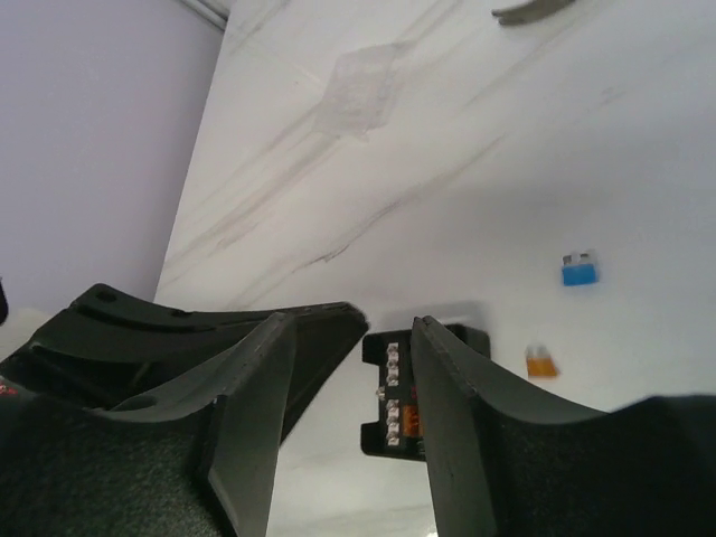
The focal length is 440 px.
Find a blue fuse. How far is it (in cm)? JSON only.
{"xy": [577, 265], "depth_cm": 27.1}
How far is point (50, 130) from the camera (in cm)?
61.7
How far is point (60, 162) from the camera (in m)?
0.63
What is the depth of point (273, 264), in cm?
49.0
